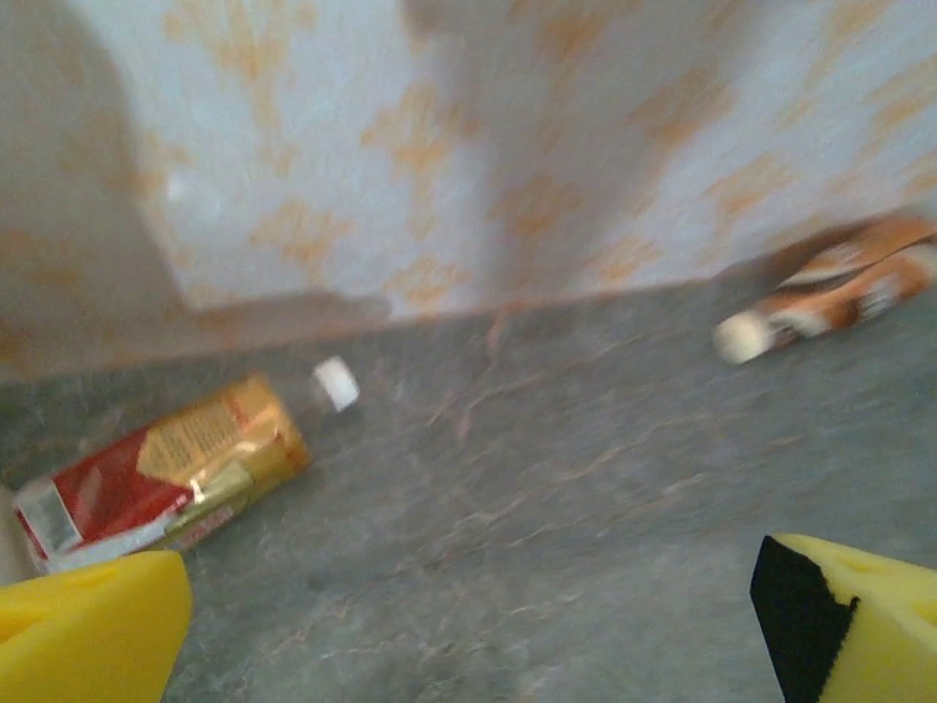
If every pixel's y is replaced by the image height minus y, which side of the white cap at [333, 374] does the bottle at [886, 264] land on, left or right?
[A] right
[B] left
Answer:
A
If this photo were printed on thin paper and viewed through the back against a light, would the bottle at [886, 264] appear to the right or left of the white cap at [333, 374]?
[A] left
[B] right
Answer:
A
